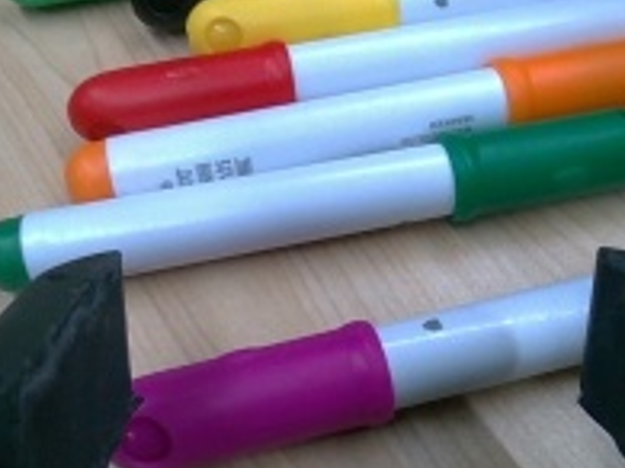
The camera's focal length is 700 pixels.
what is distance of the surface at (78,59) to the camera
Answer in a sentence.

I'd estimate 16.7 centimeters.

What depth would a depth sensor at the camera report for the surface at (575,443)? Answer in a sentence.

Its depth is about 12.0 centimeters.

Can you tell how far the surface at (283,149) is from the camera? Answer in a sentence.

It's 13.7 centimeters away.

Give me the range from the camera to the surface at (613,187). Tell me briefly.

13.8 centimeters, roughly.

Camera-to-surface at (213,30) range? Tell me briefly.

Close to 15.3 centimeters.

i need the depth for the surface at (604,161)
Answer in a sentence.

I'd say 13.5 centimeters.

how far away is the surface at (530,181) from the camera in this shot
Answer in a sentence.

The depth is 13.3 centimeters.

